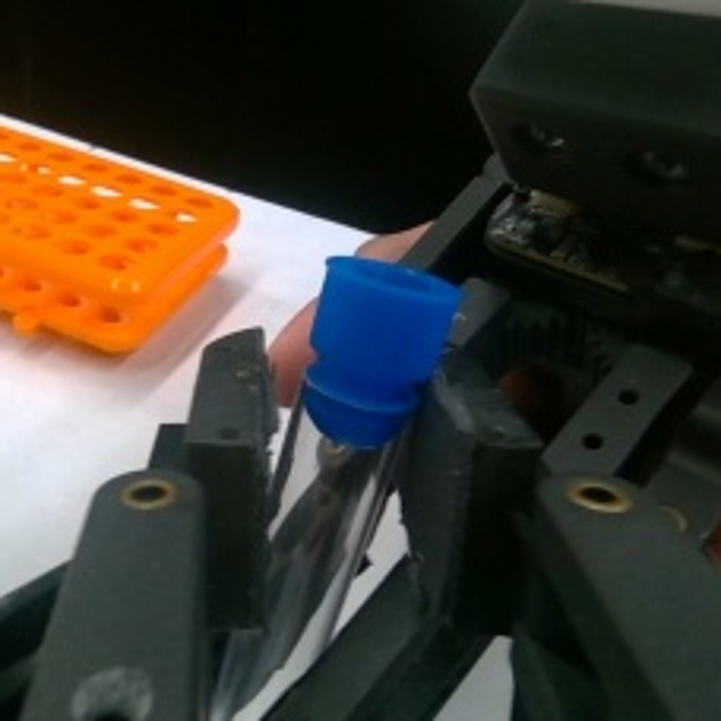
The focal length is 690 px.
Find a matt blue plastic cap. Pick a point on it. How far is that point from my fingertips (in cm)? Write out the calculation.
Where the fingertips would meet: at (320, 391), depth: about 11.2 cm
Matt blue plastic cap: at (377, 346), depth: about 8.6 cm
Ahead = object depth - fingertip depth = 8.6 - 11.2 = -2.6 cm
Right of the fingertips: about 0.5 cm
Down from the fingertips: about -0.6 cm
Distance = sqrt(ahead^2 + right^2 + down^2) = sqrt((-2.6)^2 + 0.5^2 + (-0.6)^2) = 2.7 cm
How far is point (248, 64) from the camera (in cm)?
106.2
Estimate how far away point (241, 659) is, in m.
0.093
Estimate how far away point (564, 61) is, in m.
0.094
